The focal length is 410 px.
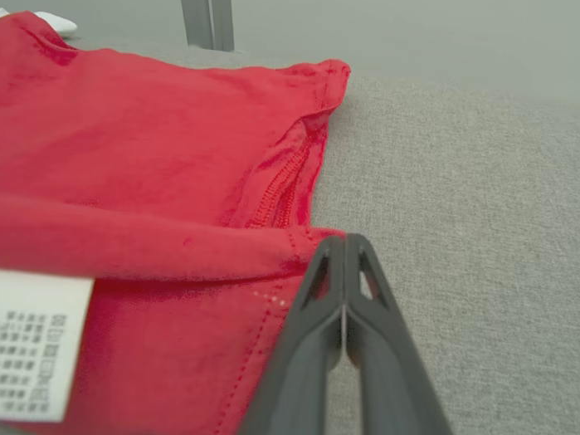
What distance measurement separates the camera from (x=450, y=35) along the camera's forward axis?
1.893 ft

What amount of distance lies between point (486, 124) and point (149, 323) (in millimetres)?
266

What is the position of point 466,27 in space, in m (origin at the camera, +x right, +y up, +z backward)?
(0.254, 0.274, -0.564)

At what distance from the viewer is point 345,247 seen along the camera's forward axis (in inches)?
3.82

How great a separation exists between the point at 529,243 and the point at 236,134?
0.17 m

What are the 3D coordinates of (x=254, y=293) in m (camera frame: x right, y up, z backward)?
(-0.010, -0.022, -0.123)

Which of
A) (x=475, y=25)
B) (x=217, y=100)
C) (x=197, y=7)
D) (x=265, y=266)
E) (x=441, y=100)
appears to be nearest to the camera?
(x=265, y=266)

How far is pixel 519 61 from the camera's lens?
0.58 meters

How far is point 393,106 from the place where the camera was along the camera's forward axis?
0.30 metres

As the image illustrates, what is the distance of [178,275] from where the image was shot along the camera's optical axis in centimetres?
12.0

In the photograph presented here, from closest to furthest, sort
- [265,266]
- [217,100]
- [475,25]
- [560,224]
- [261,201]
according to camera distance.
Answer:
[265,266], [261,201], [560,224], [217,100], [475,25]

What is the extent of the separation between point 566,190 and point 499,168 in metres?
0.04

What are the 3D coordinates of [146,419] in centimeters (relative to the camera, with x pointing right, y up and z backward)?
(-3.9, -5.5, -11.5)

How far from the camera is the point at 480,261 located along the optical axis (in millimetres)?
189

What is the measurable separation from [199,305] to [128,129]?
0.14 meters

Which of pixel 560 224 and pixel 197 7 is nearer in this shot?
pixel 560 224

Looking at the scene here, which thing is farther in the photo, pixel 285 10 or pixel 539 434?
pixel 285 10

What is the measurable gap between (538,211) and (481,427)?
13.4cm

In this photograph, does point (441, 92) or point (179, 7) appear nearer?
point (441, 92)

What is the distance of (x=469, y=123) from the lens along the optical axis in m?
0.29

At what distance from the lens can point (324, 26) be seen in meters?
0.61

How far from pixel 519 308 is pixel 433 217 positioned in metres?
0.06

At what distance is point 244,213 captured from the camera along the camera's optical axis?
0.19 meters
